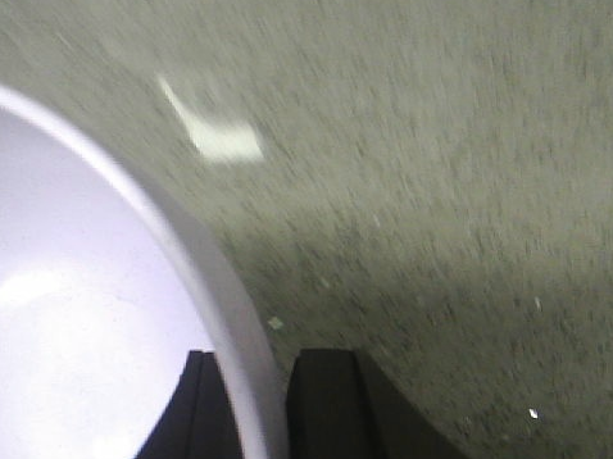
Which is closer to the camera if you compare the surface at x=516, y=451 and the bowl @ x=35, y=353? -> The bowl @ x=35, y=353
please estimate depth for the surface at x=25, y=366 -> 16.3 cm
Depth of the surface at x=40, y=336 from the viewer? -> 16.2 cm
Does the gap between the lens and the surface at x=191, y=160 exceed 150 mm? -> Yes
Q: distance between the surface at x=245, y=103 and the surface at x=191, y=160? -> 4.6 cm
